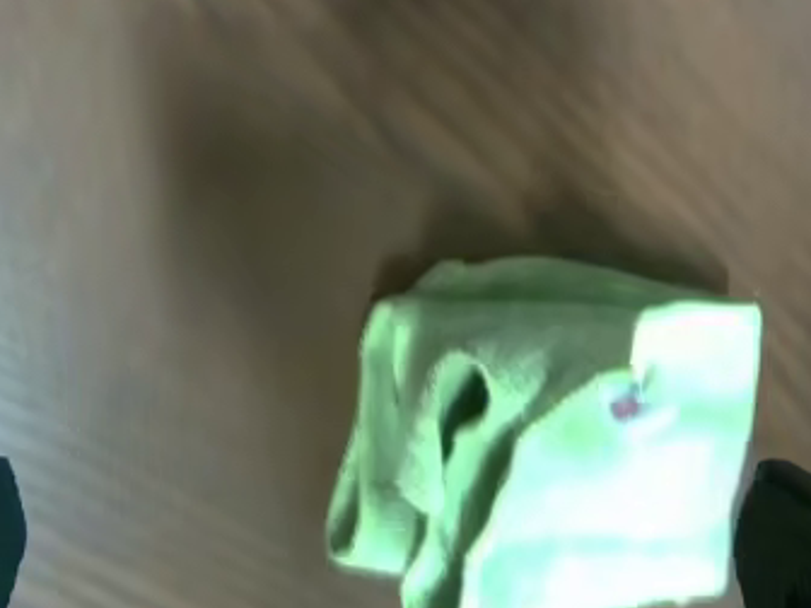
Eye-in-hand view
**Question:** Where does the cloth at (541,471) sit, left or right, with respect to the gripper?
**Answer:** Right, I think.

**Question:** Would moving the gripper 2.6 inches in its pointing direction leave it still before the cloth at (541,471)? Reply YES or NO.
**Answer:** YES.

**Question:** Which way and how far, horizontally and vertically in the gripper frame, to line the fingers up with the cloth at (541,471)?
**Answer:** The gripper should go 1.9 inches to the right and 3.6 inches down.

